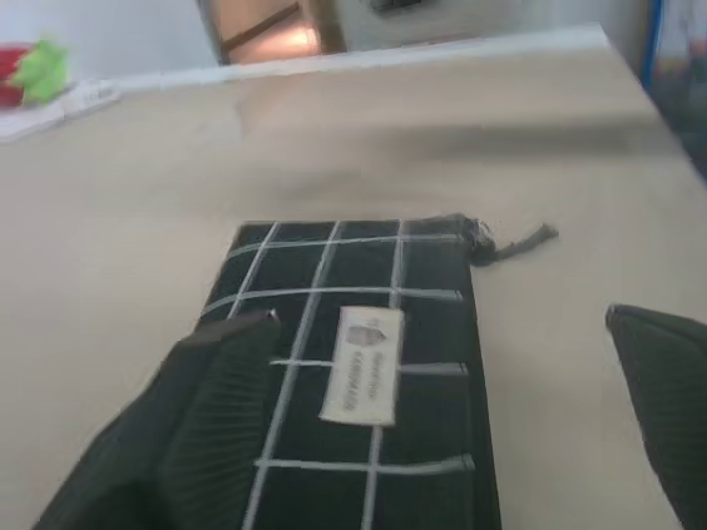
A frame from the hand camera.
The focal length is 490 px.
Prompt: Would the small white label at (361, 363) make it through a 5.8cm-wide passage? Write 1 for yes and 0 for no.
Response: 1

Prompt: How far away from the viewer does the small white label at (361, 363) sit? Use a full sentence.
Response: Relative to the camera, the small white label at (361, 363) sits at a depth of 173mm.

